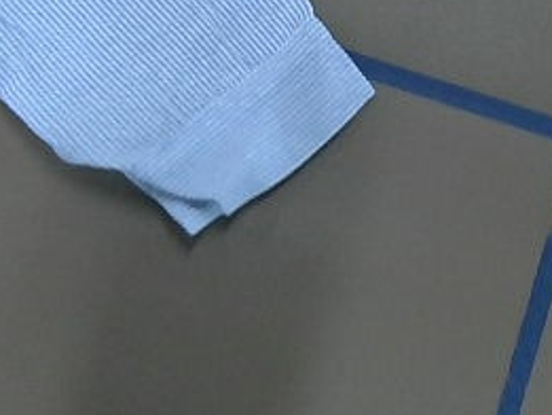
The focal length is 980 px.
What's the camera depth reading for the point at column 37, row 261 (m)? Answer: Depth: 0.434 meters.
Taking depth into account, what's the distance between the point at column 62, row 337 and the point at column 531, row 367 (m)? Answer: Roughly 0.197 meters.
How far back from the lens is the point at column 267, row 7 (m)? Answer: The point at column 267, row 7 sits about 0.436 meters away.
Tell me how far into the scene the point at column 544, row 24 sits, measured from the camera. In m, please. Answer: Its depth is about 0.425 meters.
